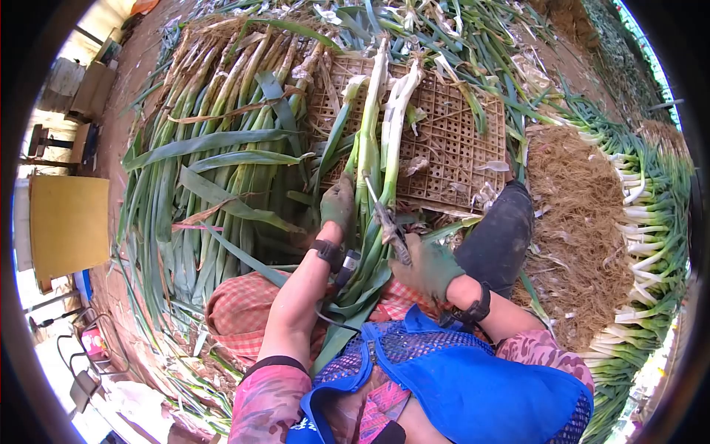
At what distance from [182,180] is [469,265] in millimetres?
674

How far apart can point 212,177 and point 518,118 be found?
3.749 feet

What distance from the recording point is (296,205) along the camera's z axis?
22.61 inches

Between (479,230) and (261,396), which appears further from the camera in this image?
(479,230)

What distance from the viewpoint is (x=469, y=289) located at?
318mm

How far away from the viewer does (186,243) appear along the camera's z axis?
0.44 metres

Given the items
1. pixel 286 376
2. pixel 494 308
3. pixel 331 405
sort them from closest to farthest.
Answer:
1. pixel 331 405
2. pixel 286 376
3. pixel 494 308

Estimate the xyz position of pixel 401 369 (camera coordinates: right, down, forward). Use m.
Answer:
(0.046, 0.154, 0.210)

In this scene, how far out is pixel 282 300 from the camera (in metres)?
0.34

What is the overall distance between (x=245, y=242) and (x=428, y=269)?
393mm

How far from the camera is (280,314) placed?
328 millimetres

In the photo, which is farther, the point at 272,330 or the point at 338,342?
the point at 338,342

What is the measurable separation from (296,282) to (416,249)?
0.21 meters

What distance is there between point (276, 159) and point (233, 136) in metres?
0.12

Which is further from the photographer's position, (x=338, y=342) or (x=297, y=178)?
(x=297, y=178)

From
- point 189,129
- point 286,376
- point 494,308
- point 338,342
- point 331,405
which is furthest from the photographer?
point 189,129

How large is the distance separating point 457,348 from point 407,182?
1.395 feet

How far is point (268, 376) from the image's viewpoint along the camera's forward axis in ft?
0.69

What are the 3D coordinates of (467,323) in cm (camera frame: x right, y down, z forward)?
(18.7, 16.5, 33.8)

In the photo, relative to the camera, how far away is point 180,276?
1.604ft

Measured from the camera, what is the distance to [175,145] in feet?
1.25

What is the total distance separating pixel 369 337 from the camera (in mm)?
337

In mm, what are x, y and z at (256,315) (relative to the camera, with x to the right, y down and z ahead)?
(-179, 152, 346)
